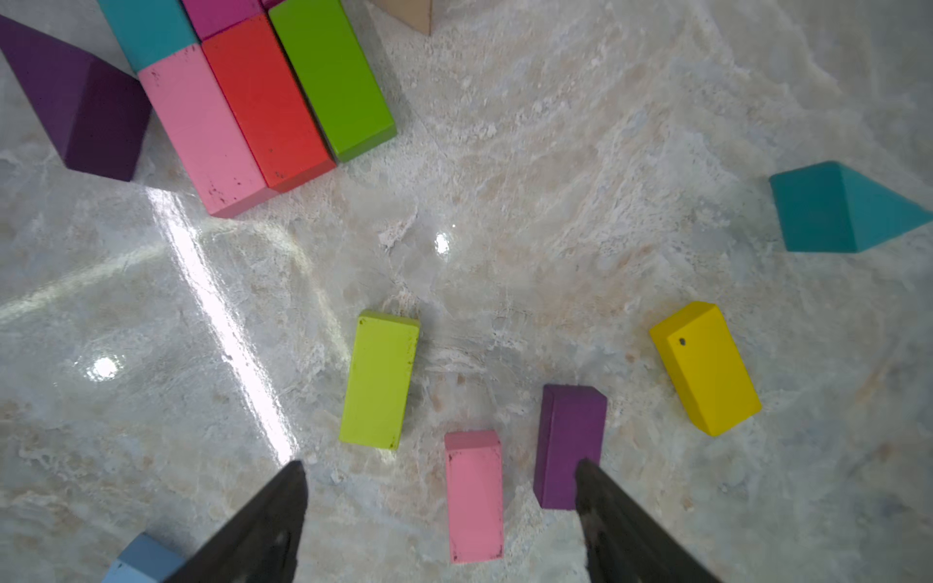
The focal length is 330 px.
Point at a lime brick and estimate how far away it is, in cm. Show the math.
Position in the image: (380, 378)
Edge pixels: (366, 446), (390, 315)
Size in the image = √((390 − 366)² + (446 − 315)²) = 133 px
Real size ≈ 6.2 cm
Distance = focal length × real size ÷ size in the image = 330 × 6.2 ÷ 133 = 15.4 cm
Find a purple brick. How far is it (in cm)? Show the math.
Position in the image: (569, 444)
Edge pixels: (563, 509), (576, 386)
Size in the image = √((576 − 563)² + (509 − 386)²) = 124 px
Real size ≈ 6.3 cm
Distance = focal length × real size ÷ size in the image = 330 × 6.3 ÷ 124 = 16.8 cm
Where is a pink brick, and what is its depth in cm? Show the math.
Position in the image: (474, 497)
Edge pixels: (447, 498), (503, 495)
Size in the image = √((503 − 447)² + (498 − 495)²) = 56 px
Real size ≈ 2.9 cm
Distance = focal length × real size ÷ size in the image = 330 × 2.9 ÷ 56 = 17.1 cm
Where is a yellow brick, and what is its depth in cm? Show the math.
Position in the image: (706, 368)
Edge pixels: (679, 310), (733, 426)
Size in the image = √((733 − 679)² + (426 − 310)²) = 128 px
Real size ≈ 6.5 cm
Distance = focal length × real size ÷ size in the image = 330 × 6.5 ÷ 128 = 16.8 cm
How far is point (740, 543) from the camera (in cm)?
20.2
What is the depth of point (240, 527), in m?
0.07
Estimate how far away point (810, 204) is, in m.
0.16
